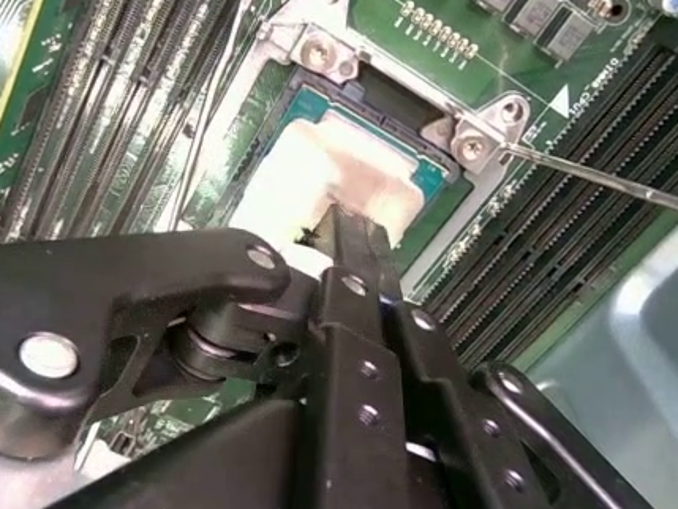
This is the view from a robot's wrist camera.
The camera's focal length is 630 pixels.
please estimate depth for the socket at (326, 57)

15.5 cm, roughly.

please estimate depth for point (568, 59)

15.7 cm, roughly.

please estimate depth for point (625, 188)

12.7 cm, roughly.

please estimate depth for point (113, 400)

9.5 cm, roughly.

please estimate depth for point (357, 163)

16.6 cm, roughly.

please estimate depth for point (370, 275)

13.8 cm, roughly.

